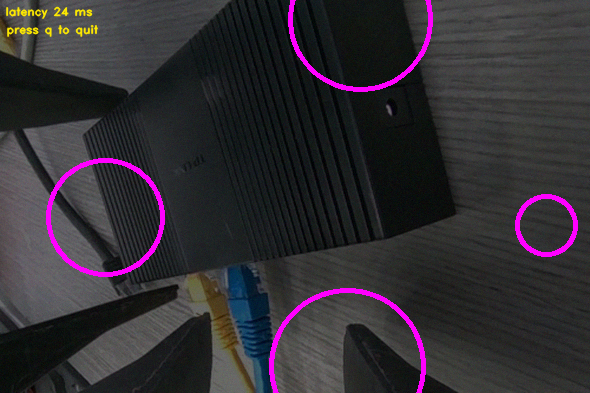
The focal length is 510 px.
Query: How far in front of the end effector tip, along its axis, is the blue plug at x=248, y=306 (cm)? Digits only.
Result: 1.8
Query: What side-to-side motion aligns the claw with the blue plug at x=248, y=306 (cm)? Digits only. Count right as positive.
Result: -0.8
